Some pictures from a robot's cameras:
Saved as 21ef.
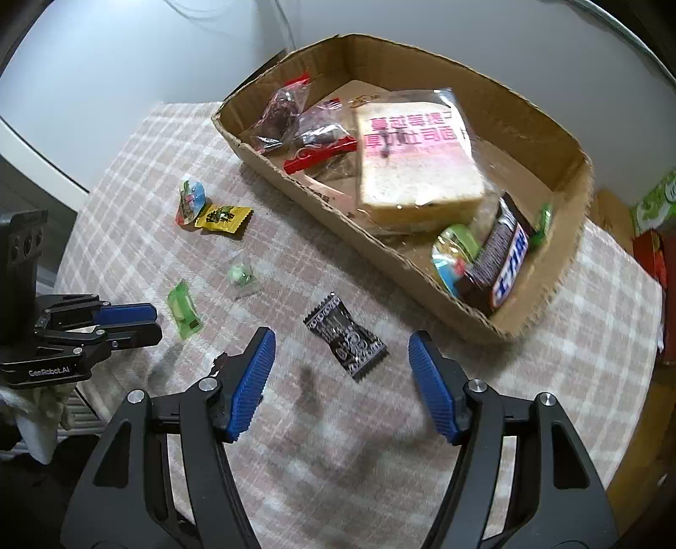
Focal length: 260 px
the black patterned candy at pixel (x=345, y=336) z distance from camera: 6.0 inches
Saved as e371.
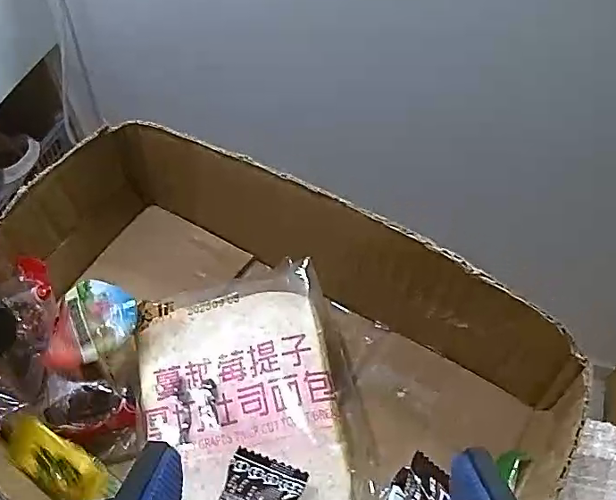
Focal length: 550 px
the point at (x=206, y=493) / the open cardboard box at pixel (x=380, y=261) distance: 4.7 inches
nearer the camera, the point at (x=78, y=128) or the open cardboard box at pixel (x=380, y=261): The open cardboard box at pixel (x=380, y=261)
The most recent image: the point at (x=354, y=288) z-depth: 10.0 inches
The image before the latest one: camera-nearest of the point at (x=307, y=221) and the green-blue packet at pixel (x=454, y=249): The green-blue packet at pixel (x=454, y=249)
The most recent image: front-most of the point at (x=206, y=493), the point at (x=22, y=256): The point at (x=206, y=493)
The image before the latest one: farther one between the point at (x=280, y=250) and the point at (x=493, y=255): The point at (x=280, y=250)
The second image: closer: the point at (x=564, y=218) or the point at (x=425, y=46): The point at (x=425, y=46)
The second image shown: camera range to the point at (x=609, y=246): 26.9 inches
